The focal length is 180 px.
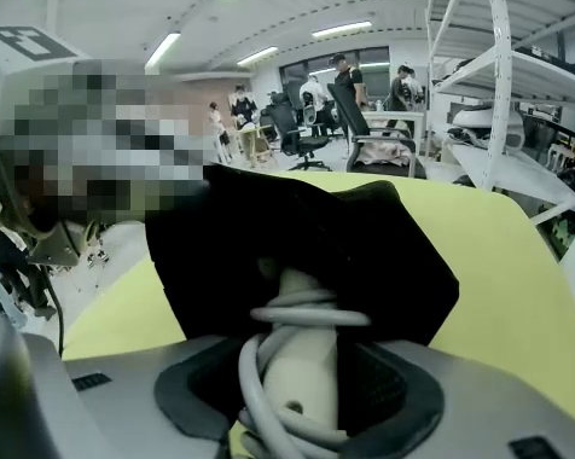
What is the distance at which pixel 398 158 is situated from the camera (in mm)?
1064

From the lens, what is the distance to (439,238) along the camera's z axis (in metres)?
0.199

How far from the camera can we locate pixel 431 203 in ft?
0.868

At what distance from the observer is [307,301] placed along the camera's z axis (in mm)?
94

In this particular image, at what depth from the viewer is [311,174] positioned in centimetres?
47.6

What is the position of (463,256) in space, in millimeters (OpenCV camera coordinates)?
(211, 30, 166)

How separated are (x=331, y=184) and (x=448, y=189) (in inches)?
9.73

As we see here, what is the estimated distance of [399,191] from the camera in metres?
0.316

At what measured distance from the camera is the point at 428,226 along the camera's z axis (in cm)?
22.3

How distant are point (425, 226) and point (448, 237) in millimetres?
36

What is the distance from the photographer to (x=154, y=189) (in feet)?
0.279

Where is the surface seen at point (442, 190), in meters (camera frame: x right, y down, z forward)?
(0.303, -0.081, 0.290)

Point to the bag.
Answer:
[309, 243]

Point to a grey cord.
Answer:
(273,436)
